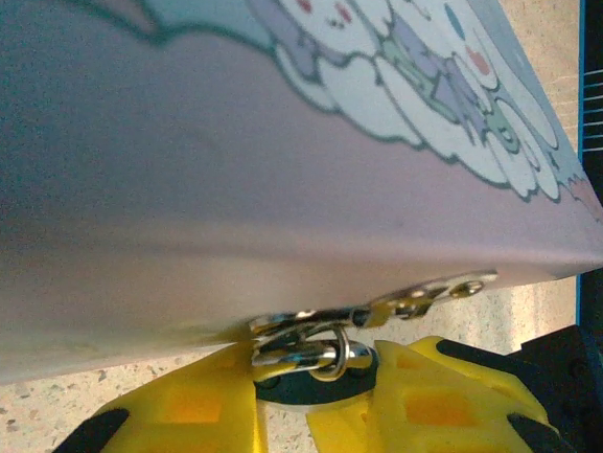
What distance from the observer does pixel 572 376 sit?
0.137 m

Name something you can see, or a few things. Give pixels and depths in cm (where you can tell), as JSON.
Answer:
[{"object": "hasp", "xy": [436, 294]}, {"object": "tiny padlock", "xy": [312, 359], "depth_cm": 8.2}]

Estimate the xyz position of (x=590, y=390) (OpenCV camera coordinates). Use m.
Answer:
(0.095, 0.054, 0.131)

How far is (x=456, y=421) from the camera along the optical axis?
0.071 metres

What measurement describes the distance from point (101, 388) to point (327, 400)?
0.081 metres

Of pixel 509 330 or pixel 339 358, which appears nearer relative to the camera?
pixel 339 358

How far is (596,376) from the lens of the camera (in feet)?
0.438

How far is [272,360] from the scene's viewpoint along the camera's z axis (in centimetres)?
8.0

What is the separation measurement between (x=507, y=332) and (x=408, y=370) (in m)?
0.342

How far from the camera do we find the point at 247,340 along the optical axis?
0.089 meters

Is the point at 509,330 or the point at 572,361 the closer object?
the point at 572,361

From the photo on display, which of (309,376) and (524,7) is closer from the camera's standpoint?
(309,376)

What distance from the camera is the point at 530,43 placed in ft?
1.291

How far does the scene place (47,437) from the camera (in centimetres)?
12.0

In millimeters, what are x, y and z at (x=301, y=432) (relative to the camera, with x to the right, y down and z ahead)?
(0, 96, 190)

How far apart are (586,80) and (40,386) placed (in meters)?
0.720

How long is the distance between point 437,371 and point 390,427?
0.052 ft

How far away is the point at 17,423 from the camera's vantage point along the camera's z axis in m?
0.115
